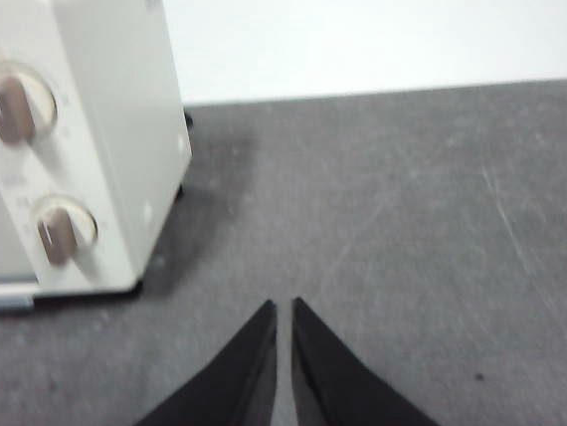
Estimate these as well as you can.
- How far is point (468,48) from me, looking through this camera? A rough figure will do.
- Approximately 0.66 metres.
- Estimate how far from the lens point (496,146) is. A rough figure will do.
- Approximately 0.51 metres.
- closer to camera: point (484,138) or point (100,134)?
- Point (100,134).
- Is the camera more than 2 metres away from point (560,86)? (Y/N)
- N.
